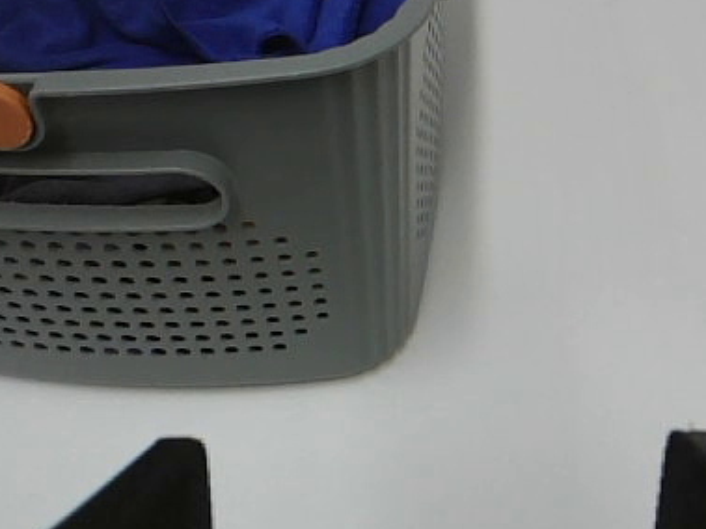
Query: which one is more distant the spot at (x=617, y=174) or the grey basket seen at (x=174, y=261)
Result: The spot at (x=617, y=174).
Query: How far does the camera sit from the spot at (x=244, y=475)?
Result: 40.1 cm.
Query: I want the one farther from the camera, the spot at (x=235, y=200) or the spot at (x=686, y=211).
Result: The spot at (x=686, y=211).
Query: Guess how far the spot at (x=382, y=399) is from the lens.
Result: 41.9 cm.
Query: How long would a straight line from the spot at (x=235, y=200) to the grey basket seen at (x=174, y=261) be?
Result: 4.7 cm.
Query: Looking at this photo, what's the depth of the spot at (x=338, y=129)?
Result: 29.9 cm.
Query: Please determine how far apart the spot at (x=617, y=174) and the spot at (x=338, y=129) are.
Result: 25.3 cm.
